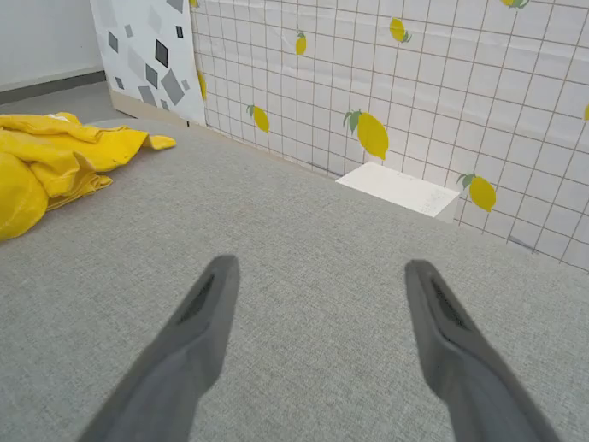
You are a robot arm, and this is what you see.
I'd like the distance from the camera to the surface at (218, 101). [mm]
About 1173mm.
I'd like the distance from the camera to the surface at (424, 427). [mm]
About 177mm.
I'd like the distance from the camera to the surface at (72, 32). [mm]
About 1737mm.
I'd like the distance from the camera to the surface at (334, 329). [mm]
About 225mm.
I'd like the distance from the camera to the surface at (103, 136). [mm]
About 396mm.
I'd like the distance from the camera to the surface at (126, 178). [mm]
About 378mm.
